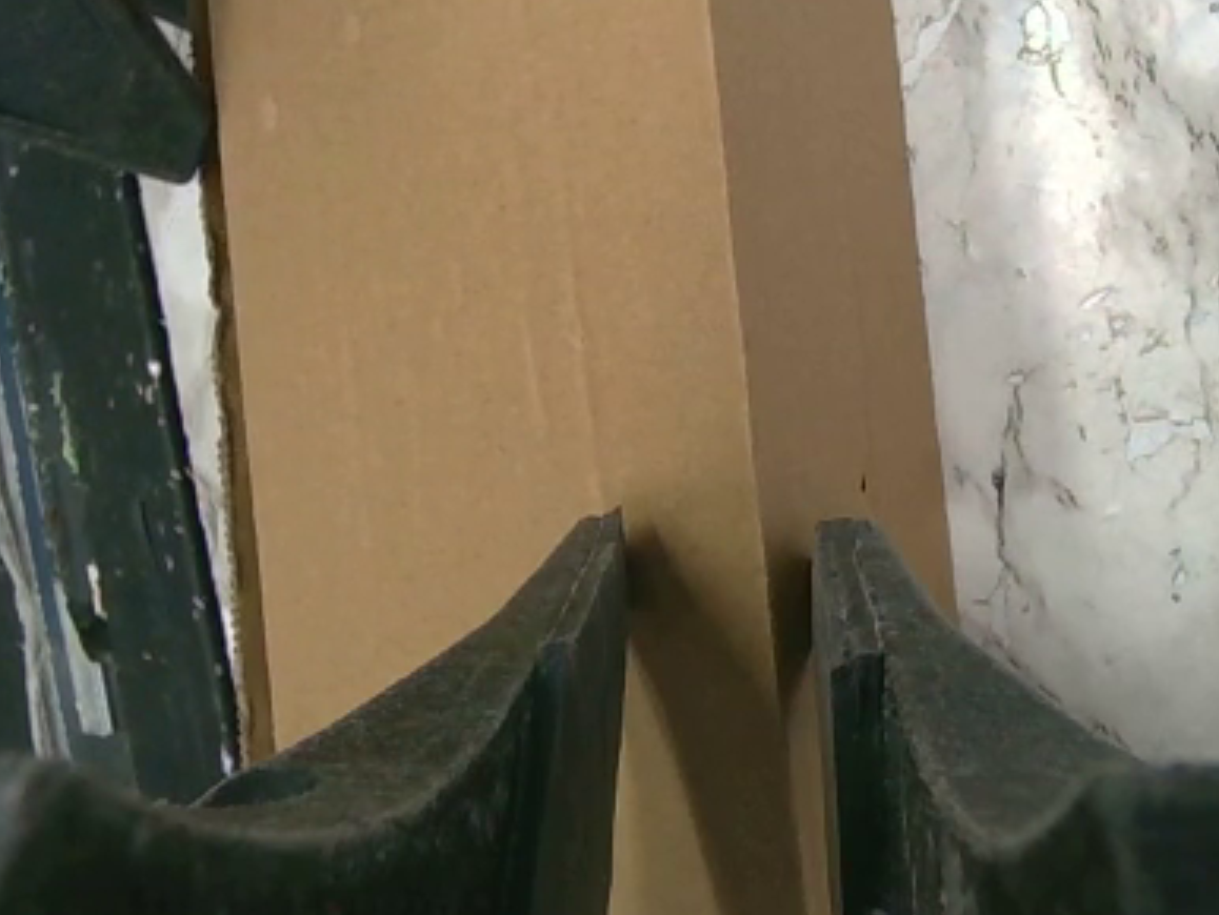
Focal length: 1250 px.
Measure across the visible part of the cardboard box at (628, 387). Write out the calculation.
Physical span ≈ 10.2 cm
Edges: (240, 413), (927, 368)
Span in pixels = √((927 − 240)² + (413 − 368)²) = 688 px
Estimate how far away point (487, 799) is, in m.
0.070
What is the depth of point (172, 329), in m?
0.285
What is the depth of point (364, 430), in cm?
17.3
